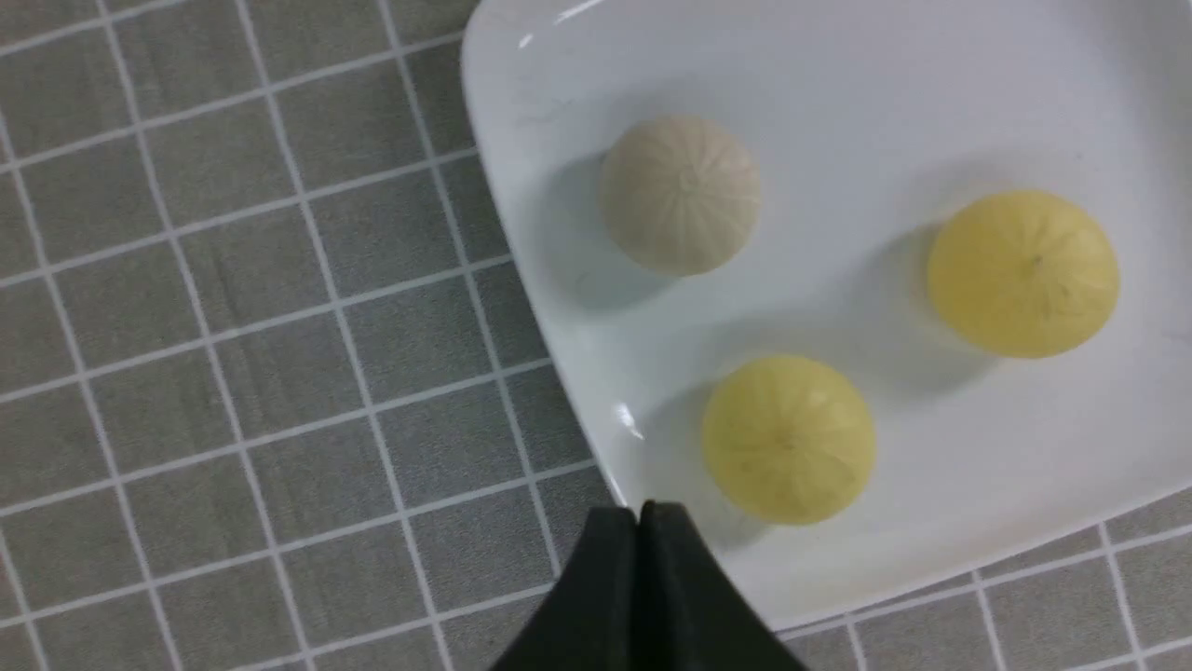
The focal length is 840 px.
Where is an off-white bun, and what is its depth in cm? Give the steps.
Position in the image: (681, 183)
Edges: (600, 188), (759, 202)
Apparent size = √((759 − 600)² + (202 − 188)²) = 160 px
Real size ≈ 5.2 cm
Depth = focal length × real size / apparent size = 840 × 5.2 / 160 = 27.3 cm
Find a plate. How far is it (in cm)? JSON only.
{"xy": [913, 105], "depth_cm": 30.2}
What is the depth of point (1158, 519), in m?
0.308
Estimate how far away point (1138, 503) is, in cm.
29.1
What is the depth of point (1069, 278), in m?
0.266
